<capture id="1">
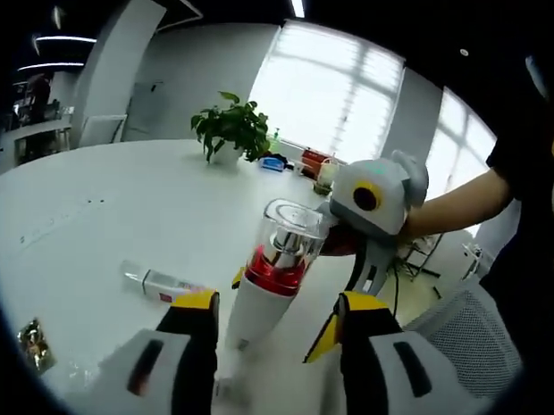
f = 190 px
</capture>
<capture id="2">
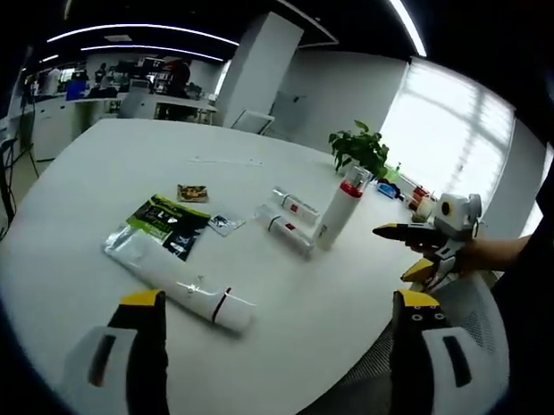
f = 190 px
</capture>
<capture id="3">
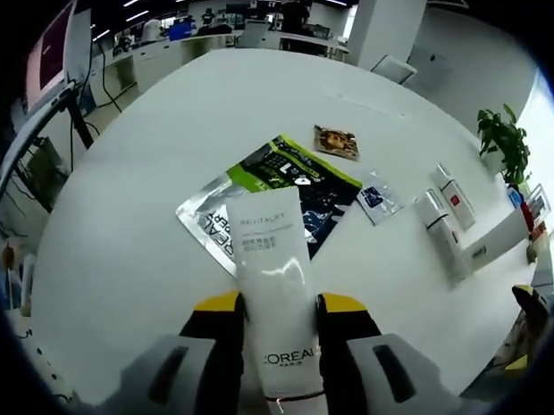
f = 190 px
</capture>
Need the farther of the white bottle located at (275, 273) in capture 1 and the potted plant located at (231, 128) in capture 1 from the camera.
the potted plant
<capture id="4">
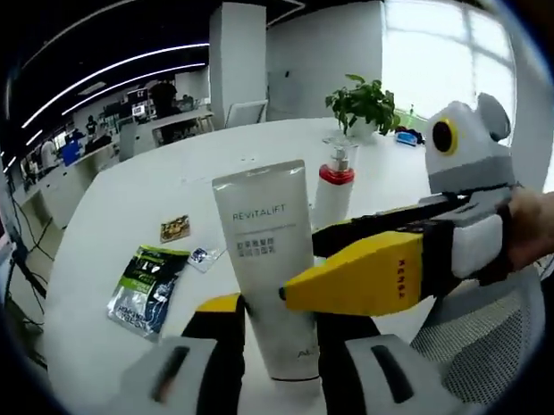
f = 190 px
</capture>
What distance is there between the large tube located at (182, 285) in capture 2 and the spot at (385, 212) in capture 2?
84.0cm
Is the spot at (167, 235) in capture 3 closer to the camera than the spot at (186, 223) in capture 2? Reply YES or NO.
YES
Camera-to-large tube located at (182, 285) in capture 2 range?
16.7cm
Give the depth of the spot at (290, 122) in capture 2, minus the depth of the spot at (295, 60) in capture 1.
144.2cm
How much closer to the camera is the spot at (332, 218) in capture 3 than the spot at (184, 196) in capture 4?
25.6cm
